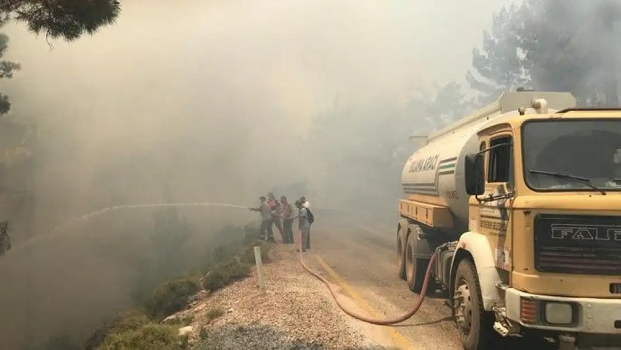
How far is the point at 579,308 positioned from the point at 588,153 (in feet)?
4.47

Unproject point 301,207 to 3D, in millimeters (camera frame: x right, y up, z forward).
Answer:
(-283, -995, 14109)

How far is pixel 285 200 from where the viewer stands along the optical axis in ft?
54.0

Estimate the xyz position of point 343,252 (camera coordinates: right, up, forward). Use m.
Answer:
(1.03, -2.43, 14.45)

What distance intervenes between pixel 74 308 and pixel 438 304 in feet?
82.2

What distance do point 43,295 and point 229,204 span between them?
32623 millimetres

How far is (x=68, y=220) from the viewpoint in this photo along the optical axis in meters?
70.9

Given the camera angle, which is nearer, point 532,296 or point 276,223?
point 532,296

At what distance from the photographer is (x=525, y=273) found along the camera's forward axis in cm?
384

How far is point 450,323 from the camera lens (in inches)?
246

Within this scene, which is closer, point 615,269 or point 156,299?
point 615,269

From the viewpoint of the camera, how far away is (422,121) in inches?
1945

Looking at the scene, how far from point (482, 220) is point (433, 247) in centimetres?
313

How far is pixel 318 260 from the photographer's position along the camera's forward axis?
1244 centimetres

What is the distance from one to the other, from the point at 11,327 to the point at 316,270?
22.9 m

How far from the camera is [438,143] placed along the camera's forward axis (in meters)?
8.48

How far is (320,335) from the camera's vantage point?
5582mm

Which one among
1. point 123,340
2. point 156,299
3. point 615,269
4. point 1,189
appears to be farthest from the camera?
point 1,189

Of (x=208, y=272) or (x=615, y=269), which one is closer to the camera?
(x=615, y=269)

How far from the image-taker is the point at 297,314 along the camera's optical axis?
6414mm

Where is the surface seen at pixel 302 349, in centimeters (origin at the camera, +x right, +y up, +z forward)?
(-8, -196, 516)

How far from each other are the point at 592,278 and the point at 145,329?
5.22 meters

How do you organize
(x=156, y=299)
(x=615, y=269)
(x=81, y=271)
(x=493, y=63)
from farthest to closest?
(x=81, y=271) > (x=493, y=63) > (x=156, y=299) > (x=615, y=269)
